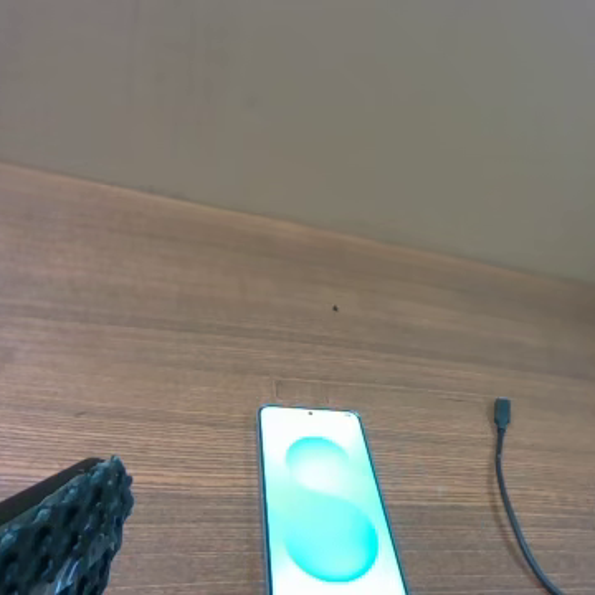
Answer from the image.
How far left or right should I steer the arm to line up with the phone at (x=503, y=410)? Measure in centimeters.
For the phone at (x=503, y=410): 10.2 centimetres right.

By how much should the gripper move forward to bring its tips level with the phone at (x=503, y=410)? Measure in centimeters.
Approx. 27.5 centimetres.

